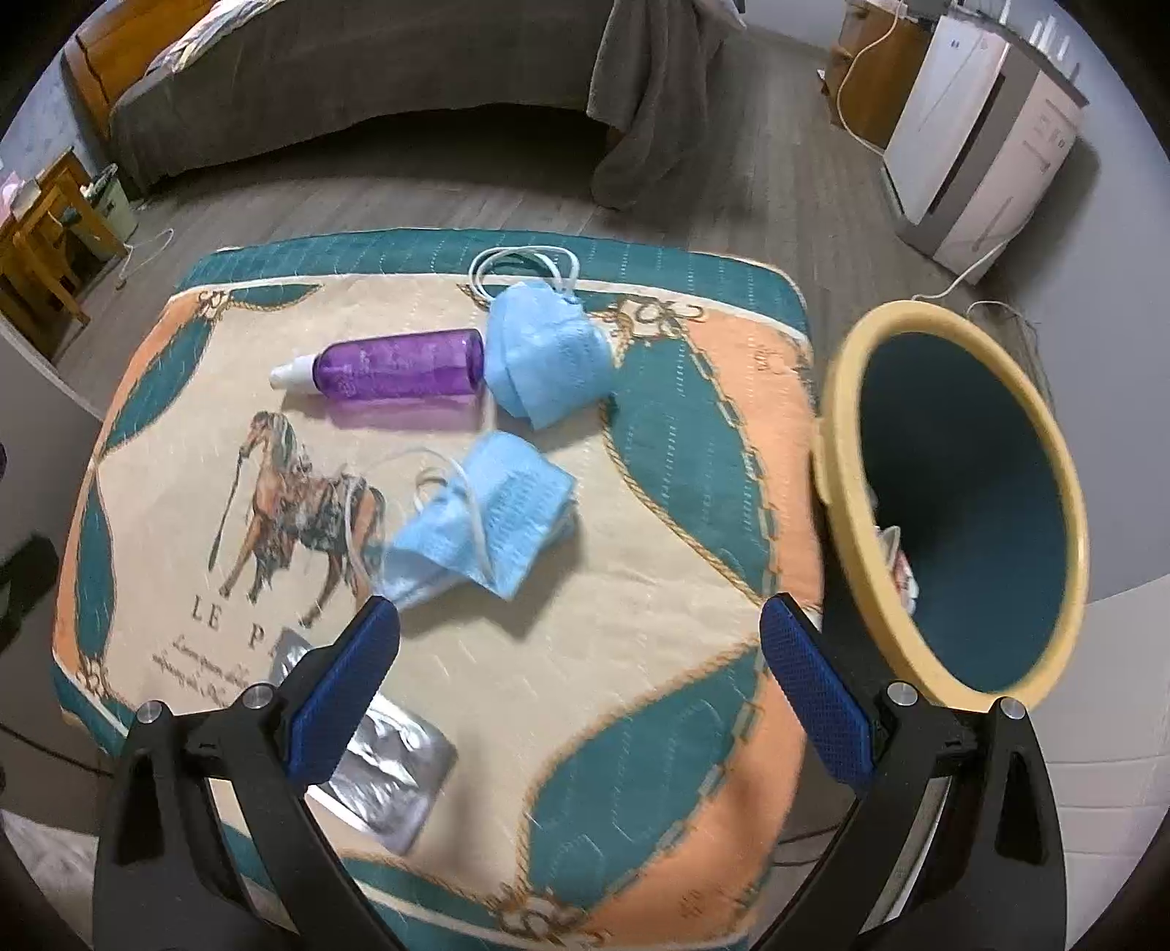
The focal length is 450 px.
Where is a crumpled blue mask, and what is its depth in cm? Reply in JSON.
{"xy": [483, 527], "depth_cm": 16.2}
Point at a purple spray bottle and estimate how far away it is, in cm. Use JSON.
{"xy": [399, 374], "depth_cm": 19.4}
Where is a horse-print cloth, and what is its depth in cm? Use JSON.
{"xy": [659, 622], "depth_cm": 17.3}
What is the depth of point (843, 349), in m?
0.194
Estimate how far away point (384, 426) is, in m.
0.213
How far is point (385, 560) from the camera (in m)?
0.159
